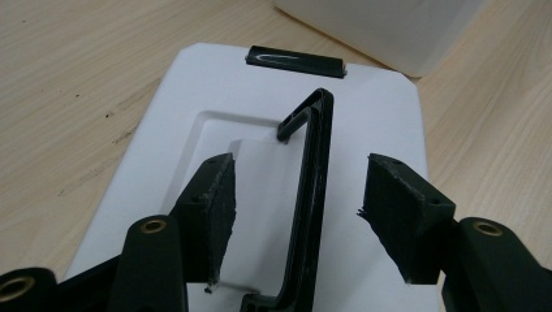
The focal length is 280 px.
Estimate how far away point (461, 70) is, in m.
0.237
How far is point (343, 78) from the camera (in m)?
0.196
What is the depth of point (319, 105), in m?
0.119
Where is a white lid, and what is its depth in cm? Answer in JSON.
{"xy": [215, 85], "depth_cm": 19.1}
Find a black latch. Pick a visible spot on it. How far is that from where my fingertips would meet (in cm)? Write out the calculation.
Where the fingertips would meet: at (300, 174), depth ≈ 11.4 cm
Black latch: at (294, 61), depth ≈ 19.9 cm
Ahead = object depth − fingertip depth = 19.9 − 11.4 = 8.5 cm
Right of the fingertips ≈ 0.4 cm
Down from the fingertips ≈ -7.4 cm
Distance = √(ahead² + right² + down²) = √(8.5² + 0.4² + (-7.4)²) = 11.3 cm
